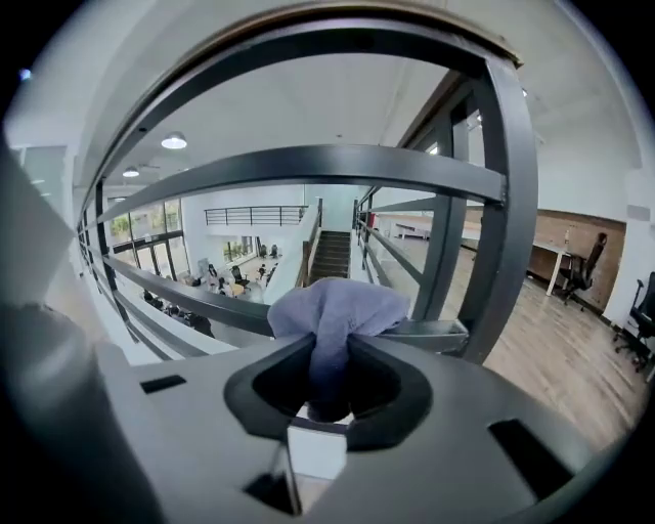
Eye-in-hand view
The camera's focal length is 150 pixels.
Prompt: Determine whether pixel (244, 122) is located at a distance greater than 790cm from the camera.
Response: nope

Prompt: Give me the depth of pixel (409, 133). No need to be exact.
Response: about 36cm

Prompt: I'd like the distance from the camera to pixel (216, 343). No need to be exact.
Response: about 64cm

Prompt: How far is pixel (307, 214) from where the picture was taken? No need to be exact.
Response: about 472cm

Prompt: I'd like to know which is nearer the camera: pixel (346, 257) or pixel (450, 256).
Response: pixel (450, 256)

